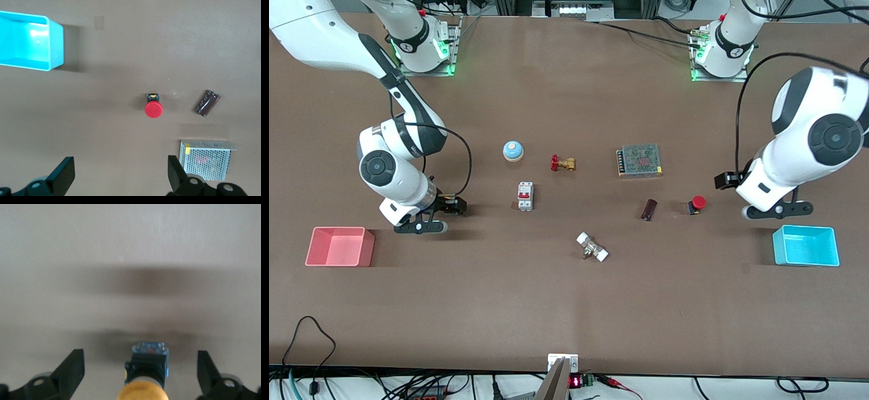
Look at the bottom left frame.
Which direction along each gripper axis, and how far, to get the fingertips on the yellow button at column 143, row 385?
Right: 0.2cm, down: 0.9cm, back: 2.7cm

